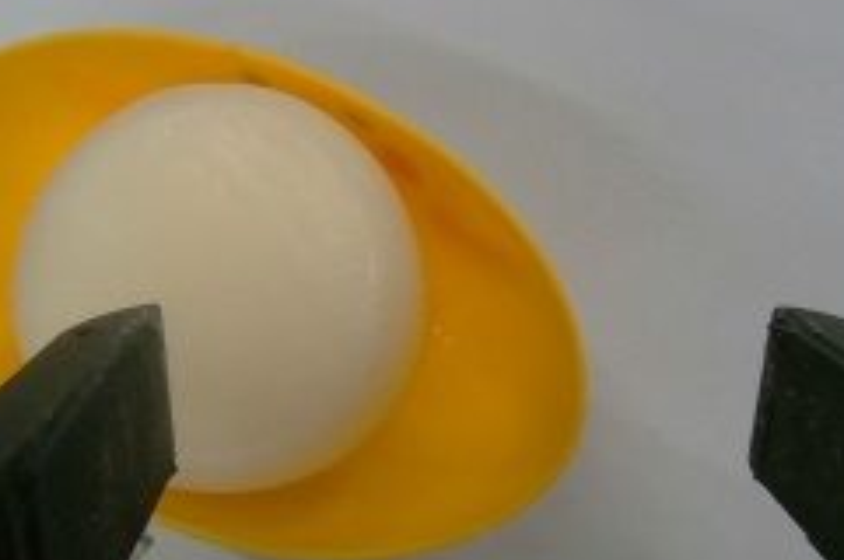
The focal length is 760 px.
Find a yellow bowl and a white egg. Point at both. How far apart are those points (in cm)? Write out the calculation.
Yellow bowl: at (485, 414), depth ≈ 13.2 cm
White egg: at (222, 285), depth ≈ 11.3 cm
Gap across the image ≈ 4.6 cm
Depth gap = 13.2 - 11.3 = 1.9 cm
Distance = √(gap across the image² + depth gap²) = √(4.6² + 1.9²) = 5.0 cm
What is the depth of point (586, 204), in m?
0.168
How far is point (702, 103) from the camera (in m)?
0.167
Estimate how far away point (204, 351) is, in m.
0.113
